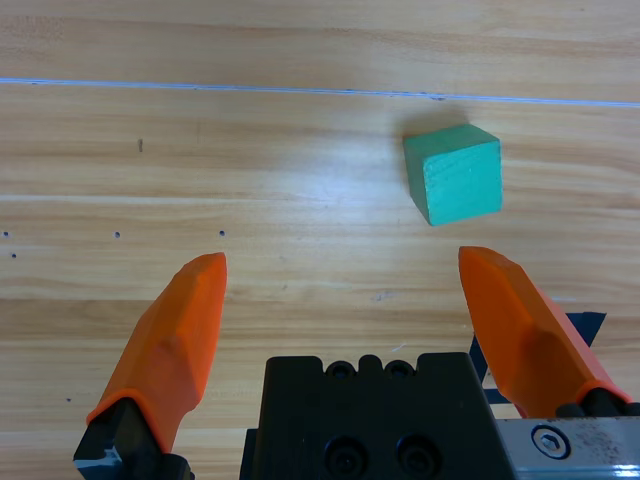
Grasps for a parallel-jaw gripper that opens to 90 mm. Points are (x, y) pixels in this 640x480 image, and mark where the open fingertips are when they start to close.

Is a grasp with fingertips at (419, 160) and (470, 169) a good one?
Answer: No

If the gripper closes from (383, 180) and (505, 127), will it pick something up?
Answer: Yes

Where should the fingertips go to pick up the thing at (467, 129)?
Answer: [[373, 155], [513, 174]]

